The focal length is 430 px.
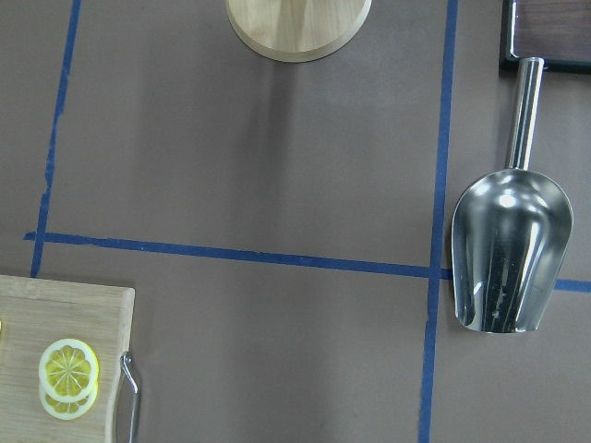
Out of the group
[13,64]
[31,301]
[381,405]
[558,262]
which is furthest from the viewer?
[13,64]

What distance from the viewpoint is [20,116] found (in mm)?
463

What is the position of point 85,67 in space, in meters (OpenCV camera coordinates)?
(-0.229, -0.165, 0.462)

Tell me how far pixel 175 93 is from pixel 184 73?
0.023 m

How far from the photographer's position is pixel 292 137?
1.418 ft

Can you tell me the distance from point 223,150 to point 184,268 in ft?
0.412

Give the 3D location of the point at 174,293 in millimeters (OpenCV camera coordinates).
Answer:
(-123, 74, 428)

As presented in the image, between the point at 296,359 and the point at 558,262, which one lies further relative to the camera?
the point at 296,359

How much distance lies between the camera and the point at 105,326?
414 mm

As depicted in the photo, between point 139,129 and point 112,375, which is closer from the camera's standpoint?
point 112,375

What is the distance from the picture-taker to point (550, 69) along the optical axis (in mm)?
410

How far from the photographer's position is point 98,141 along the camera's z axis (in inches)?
17.78

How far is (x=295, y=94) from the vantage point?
43.6cm

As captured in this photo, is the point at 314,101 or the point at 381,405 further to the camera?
the point at 314,101

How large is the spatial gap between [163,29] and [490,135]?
1.166 ft

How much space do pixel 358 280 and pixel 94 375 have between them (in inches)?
10.48

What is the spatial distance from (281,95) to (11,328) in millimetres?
357

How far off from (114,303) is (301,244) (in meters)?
0.191

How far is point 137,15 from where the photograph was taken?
0.462 meters

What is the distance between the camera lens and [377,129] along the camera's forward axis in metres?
0.425

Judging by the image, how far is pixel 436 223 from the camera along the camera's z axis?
0.410m

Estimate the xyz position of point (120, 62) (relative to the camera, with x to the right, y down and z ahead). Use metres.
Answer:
(-0.189, -0.170, 0.458)

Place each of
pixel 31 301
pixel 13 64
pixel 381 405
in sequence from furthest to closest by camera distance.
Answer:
pixel 13 64
pixel 31 301
pixel 381 405
